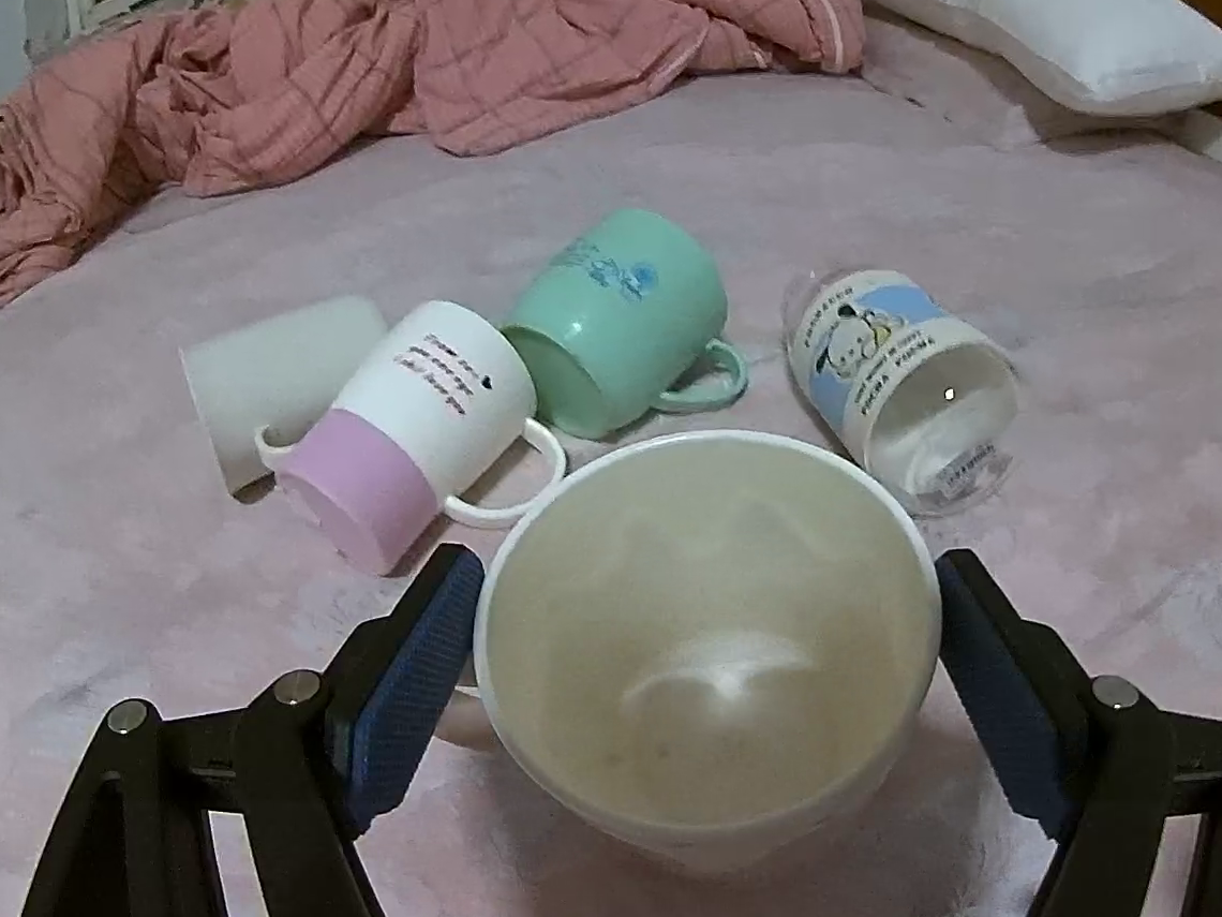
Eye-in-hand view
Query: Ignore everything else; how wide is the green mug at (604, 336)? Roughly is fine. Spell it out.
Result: one hundred six millimetres
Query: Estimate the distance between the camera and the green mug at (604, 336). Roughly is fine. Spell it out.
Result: two hundred eighty-eight millimetres
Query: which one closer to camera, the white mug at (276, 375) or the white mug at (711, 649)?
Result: the white mug at (711, 649)
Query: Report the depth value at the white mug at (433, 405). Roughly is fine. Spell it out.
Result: two hundred fifty-two millimetres
